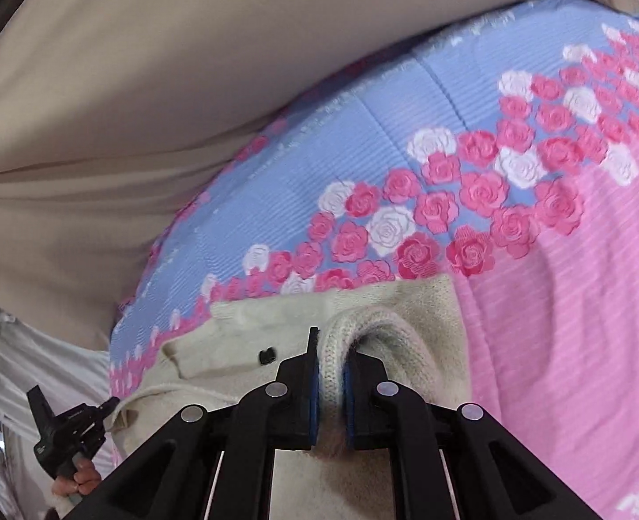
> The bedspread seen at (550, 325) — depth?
9.7 centimetres
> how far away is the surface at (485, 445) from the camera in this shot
4.7 centimetres
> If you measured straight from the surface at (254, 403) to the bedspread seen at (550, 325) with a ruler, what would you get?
13.6 centimetres
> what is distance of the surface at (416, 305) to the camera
13.8 centimetres
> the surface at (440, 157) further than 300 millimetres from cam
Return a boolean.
false
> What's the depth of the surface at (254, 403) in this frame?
6.9 centimetres
